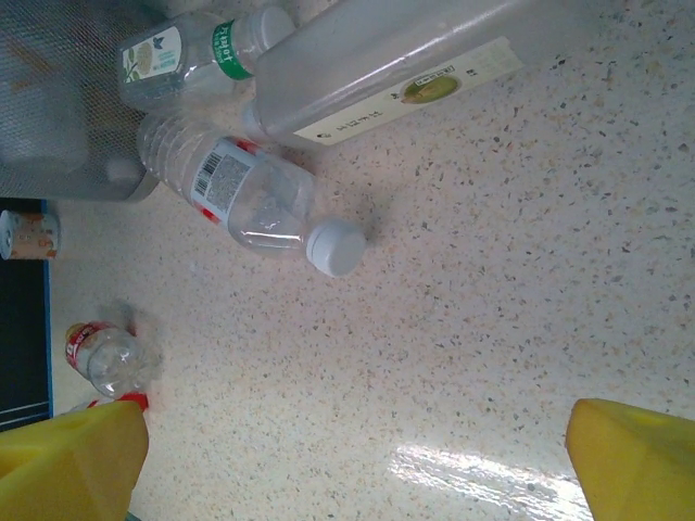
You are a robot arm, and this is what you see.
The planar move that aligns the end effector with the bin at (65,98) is 0.228 metres left and 0.043 metres up.
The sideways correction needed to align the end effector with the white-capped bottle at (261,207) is 0.054 metres left.
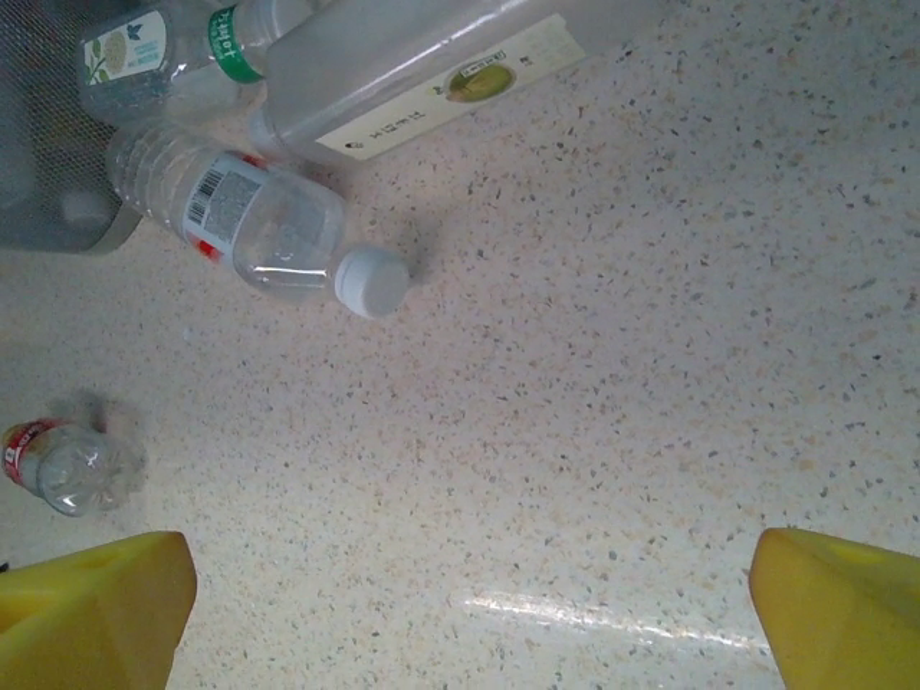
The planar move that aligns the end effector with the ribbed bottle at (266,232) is 0.093 metres left and 0.006 metres up.
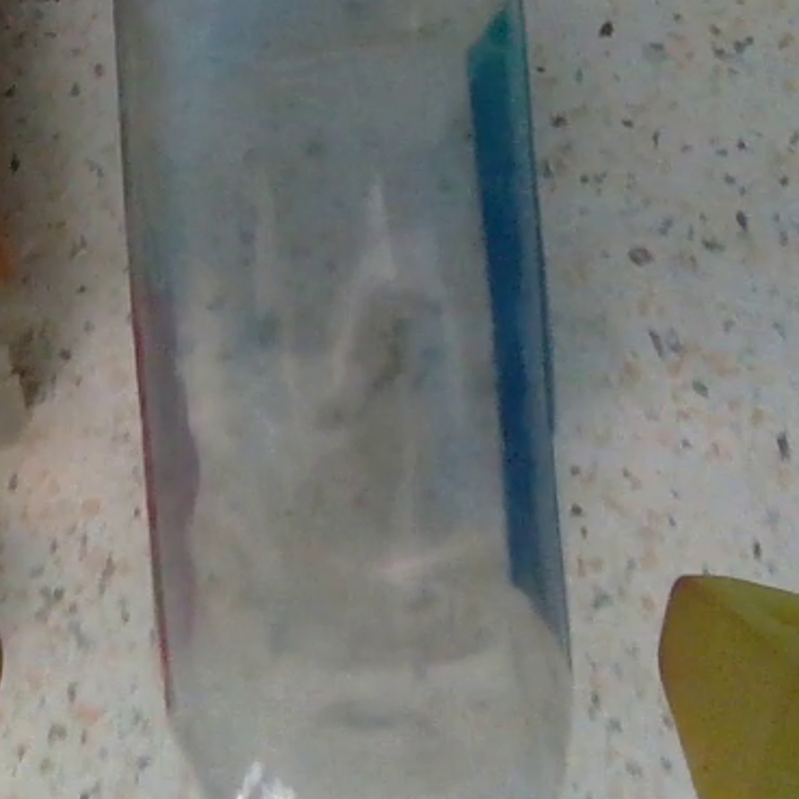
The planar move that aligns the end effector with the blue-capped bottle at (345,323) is 0.002 metres right and 0.026 metres up.
